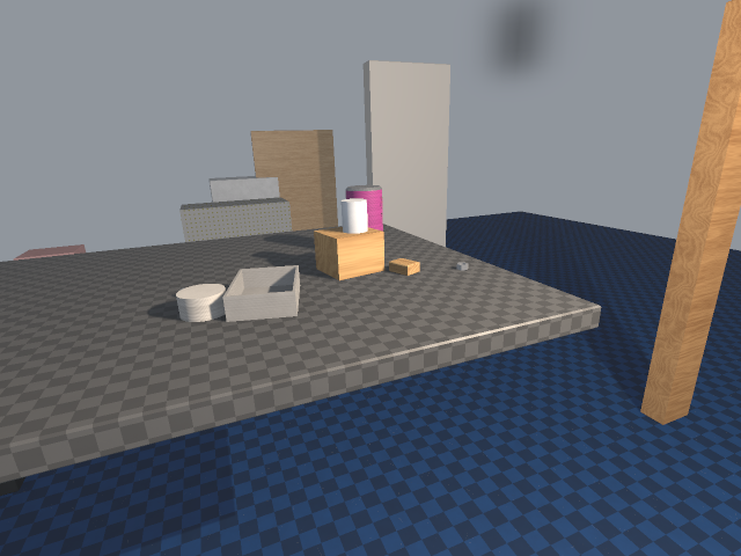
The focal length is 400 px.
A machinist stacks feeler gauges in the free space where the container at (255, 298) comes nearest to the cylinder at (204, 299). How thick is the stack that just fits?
0.2 inches
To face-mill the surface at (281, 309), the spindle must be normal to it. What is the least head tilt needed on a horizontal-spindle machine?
0 degrees
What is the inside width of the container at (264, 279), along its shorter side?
3.0 inches
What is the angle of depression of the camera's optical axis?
18 degrees
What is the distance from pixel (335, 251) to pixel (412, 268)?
4.8 inches
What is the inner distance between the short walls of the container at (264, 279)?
4.2 inches
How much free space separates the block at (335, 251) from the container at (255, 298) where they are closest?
2.2 inches
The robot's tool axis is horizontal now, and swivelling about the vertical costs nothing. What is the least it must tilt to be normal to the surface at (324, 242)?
1 degree
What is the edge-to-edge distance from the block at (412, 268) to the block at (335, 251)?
0.3 inches
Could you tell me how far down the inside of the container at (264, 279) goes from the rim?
1.1 inches
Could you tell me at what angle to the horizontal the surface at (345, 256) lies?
90 degrees
